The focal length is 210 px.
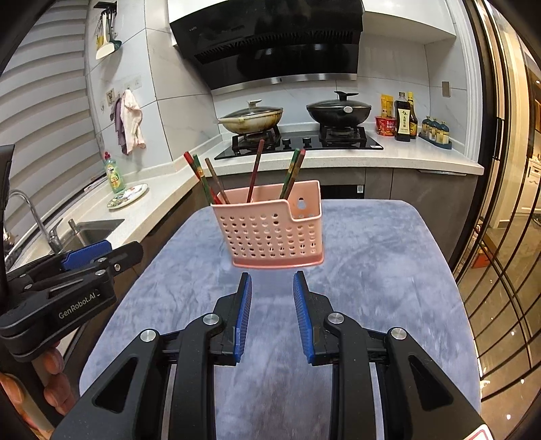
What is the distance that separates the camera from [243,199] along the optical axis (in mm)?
394

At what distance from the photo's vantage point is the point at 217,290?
1.227ft

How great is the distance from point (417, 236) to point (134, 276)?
2.428 ft

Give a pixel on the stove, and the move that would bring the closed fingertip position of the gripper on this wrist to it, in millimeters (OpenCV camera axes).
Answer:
[301,142], offset (138, -435, 794)

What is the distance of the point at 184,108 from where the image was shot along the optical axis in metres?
0.874

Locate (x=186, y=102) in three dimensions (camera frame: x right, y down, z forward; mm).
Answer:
(-448, -652, 885)

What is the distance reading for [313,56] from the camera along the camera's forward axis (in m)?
0.823

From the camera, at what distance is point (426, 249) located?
35.4 cm

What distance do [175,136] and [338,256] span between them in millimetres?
879

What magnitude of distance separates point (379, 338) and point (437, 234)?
43.59 inches

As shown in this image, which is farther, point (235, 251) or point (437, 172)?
point (437, 172)

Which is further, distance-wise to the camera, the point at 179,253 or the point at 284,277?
the point at 179,253

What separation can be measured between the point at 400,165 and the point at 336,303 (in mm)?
647

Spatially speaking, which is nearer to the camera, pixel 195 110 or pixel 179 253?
pixel 179 253

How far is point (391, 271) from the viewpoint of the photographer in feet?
1.095

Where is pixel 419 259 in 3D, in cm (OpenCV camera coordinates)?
(29.3, 6.4, 33.9)

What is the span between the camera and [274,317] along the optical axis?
1.020ft

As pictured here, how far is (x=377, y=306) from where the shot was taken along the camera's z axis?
285 millimetres
